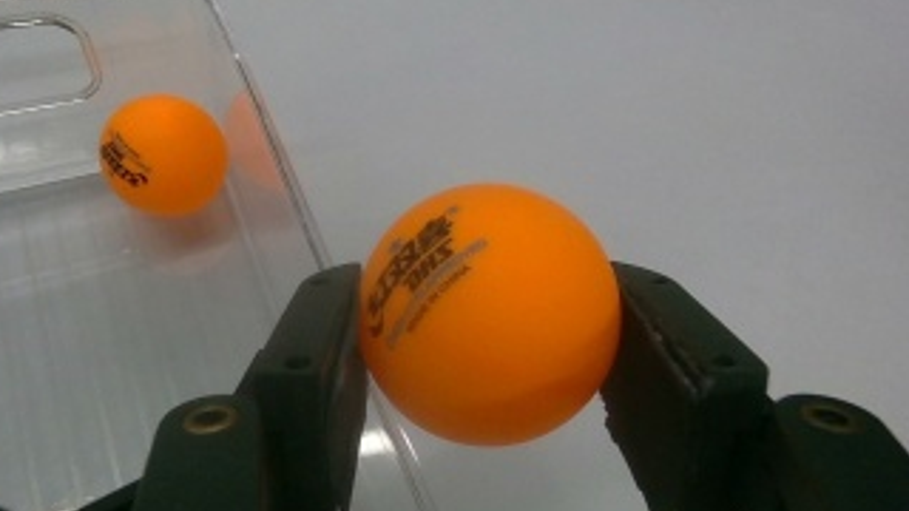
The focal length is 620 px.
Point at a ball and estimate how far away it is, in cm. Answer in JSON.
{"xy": [160, 134], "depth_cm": 18.9}
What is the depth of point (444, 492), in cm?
19.9
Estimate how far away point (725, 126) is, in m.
0.309
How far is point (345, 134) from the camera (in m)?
0.259
